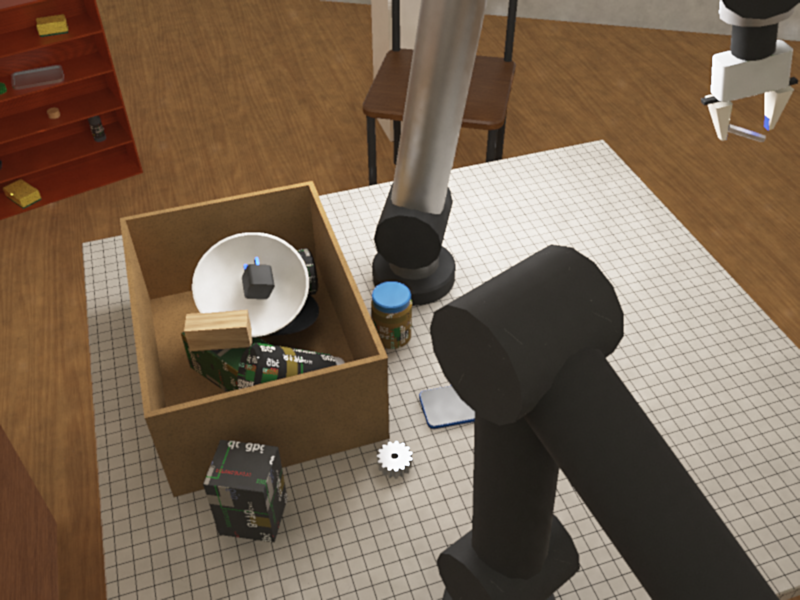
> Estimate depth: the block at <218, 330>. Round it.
107 centimeters
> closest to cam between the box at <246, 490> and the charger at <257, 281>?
The box
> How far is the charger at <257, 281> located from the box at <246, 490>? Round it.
33 centimeters
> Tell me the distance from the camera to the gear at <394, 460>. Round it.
108 centimeters
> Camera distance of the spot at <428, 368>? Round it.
122 centimeters
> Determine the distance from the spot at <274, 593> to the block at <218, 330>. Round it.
34 centimeters
